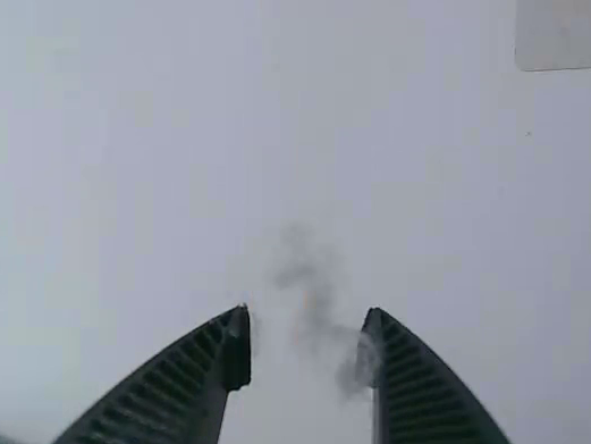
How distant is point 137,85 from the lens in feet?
1.322

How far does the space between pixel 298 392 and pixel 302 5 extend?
0.300 meters

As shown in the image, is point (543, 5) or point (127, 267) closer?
point (543, 5)

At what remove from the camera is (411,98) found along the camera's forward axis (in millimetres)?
333

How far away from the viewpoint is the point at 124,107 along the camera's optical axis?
41.3 cm

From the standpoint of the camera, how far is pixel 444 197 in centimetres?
34.3

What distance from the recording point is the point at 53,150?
451 millimetres

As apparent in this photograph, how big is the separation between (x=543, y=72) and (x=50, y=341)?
1.646ft

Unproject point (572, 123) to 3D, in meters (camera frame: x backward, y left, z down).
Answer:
(-0.307, -0.161, -0.058)

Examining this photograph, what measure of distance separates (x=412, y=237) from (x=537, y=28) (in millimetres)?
146

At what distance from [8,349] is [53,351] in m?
0.069

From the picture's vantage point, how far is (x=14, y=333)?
545 millimetres

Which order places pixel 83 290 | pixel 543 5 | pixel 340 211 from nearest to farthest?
1. pixel 543 5
2. pixel 340 211
3. pixel 83 290

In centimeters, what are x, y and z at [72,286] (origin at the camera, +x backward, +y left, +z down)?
(-49.3, 21.6, 6.3)

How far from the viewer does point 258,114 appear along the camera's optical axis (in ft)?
1.220

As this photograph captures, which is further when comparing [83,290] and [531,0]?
[83,290]

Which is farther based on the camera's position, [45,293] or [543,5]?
[45,293]

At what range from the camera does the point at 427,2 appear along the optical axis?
317mm

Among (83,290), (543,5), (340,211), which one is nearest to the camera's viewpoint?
(543,5)

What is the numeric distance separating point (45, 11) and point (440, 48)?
31.7cm

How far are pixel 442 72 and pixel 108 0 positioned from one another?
258mm

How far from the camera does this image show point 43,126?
448 mm

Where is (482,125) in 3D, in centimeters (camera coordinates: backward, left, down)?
(-32.2, -11.5, -5.9)
